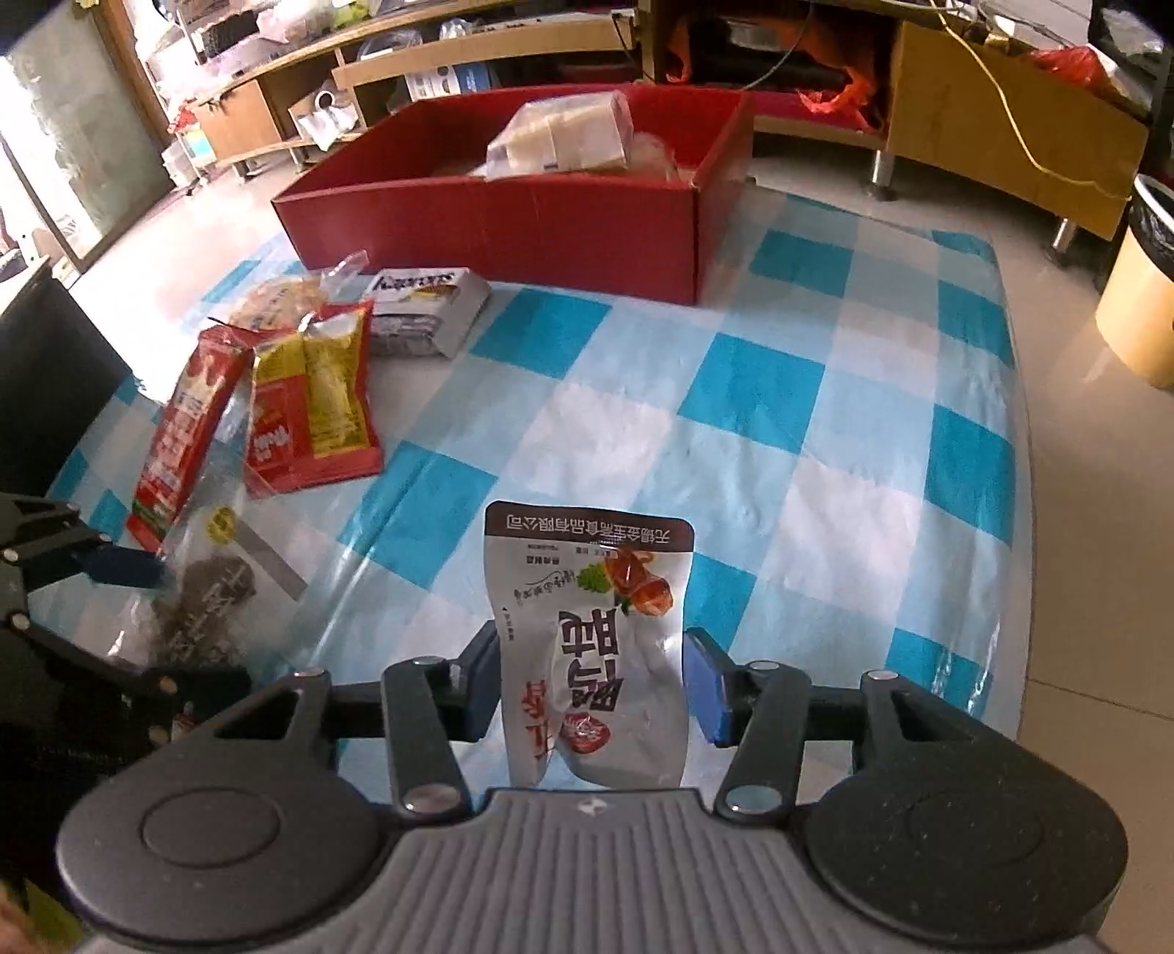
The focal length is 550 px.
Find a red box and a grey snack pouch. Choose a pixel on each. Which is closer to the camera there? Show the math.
Red box: pixel (572, 230), depth: about 24.0 cm
Grey snack pouch: pixel (585, 588), depth: about 14.4 cm
Depths: 14.4 < 24.0
Closer: grey snack pouch
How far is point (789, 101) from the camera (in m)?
0.651
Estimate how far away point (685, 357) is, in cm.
24.3
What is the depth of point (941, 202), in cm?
74.6
